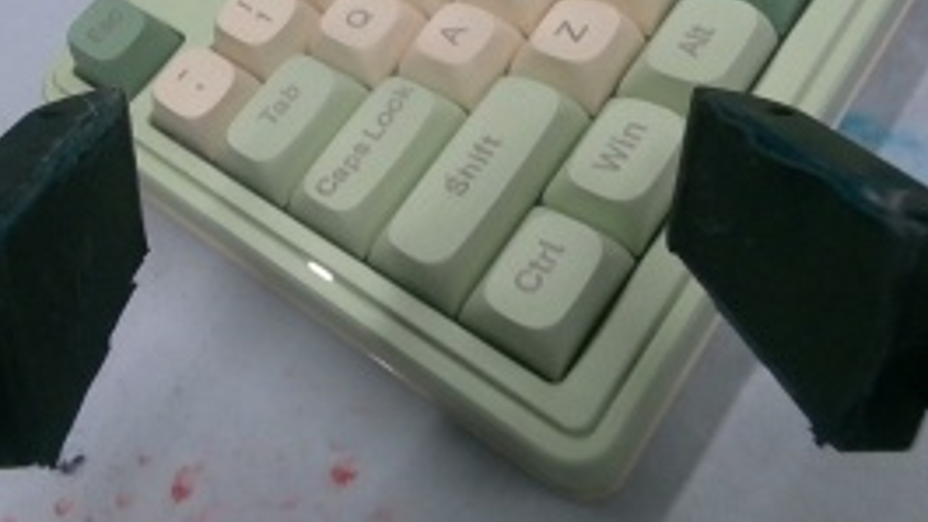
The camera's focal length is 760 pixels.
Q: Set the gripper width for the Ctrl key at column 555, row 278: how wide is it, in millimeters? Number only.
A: 17
